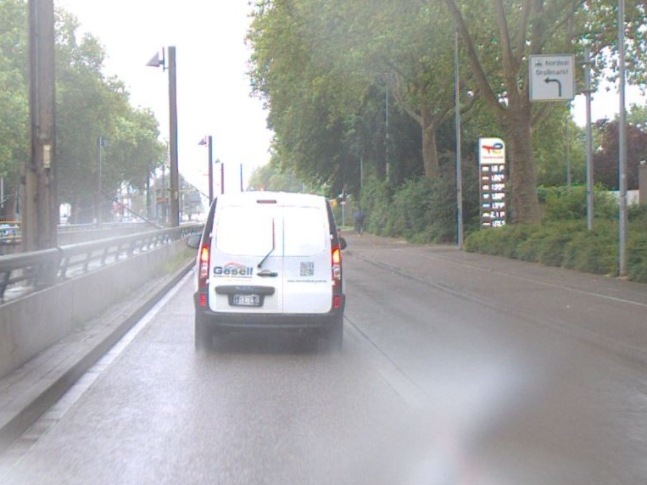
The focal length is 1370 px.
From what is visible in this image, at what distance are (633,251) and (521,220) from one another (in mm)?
19786

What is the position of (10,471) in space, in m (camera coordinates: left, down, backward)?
(1.89, 1.31, -8.22)

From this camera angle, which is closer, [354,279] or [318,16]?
[354,279]

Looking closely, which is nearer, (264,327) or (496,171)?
(264,327)

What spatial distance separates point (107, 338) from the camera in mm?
15507

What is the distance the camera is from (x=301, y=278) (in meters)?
15.0

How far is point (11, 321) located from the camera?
11888 millimetres

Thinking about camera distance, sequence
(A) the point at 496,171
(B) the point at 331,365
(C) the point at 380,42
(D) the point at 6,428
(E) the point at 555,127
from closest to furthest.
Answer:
(D) the point at 6,428 < (B) the point at 331,365 < (A) the point at 496,171 < (C) the point at 380,42 < (E) the point at 555,127

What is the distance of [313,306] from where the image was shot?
593 inches

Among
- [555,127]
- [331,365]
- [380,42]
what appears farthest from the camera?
[555,127]

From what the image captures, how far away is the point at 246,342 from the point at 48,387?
13.0 feet

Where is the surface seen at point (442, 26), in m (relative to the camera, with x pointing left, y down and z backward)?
(-4.94, -8.56, -56.97)

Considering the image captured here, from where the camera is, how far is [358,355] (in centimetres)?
1520

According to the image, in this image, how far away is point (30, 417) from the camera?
9847 millimetres

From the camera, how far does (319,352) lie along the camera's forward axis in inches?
600

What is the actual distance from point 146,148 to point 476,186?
2029 inches

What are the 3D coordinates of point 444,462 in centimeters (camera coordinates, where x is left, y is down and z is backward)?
(-77, 135, -884)

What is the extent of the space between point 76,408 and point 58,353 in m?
2.87

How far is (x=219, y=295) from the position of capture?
1501 cm

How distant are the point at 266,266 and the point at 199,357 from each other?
3.92 ft

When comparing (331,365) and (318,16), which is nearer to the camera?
(331,365)

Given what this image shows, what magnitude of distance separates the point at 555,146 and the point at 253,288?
6293 centimetres

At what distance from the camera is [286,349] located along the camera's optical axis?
15.4m
